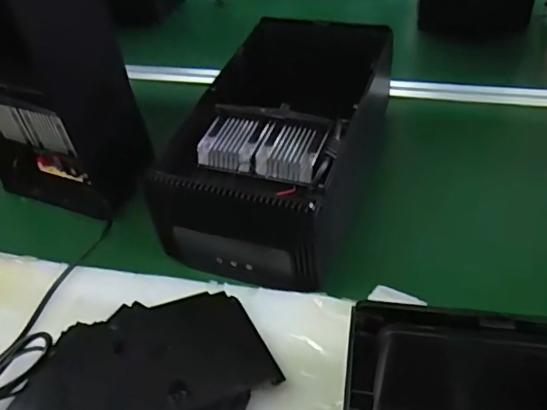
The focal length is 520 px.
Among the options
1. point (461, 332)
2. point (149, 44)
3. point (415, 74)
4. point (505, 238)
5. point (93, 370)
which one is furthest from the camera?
point (149, 44)

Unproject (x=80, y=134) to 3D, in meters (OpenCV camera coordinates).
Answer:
(-0.235, -0.086, 0.634)

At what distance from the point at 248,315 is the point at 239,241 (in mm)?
83

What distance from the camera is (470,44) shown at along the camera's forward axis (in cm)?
101.6

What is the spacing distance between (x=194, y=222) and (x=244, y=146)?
104mm

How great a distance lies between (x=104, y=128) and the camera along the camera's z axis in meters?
0.667

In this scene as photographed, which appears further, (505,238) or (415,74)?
(415,74)

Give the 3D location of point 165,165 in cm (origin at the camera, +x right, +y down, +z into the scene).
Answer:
(-12.4, -4.5, 59.6)

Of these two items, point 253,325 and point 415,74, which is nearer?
point 253,325

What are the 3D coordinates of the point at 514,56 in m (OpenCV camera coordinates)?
(0.469, -0.289, 1.014)

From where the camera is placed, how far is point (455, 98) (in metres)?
1.075

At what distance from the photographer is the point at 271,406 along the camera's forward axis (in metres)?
0.468

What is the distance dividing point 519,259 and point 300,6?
85.7 cm

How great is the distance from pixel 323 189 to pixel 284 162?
8.5 cm

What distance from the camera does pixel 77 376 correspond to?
18.03 inches

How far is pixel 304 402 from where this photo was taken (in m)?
0.464

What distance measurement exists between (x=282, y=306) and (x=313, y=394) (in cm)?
10.6

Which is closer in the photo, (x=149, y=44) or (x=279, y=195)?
(x=279, y=195)

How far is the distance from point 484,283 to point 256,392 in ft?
1.253

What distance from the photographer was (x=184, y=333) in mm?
504

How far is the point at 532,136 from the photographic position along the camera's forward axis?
97.7cm

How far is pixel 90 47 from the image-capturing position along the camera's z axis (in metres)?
0.602

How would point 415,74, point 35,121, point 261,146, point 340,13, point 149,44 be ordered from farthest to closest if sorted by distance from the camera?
1. point 340,13
2. point 149,44
3. point 415,74
4. point 35,121
5. point 261,146
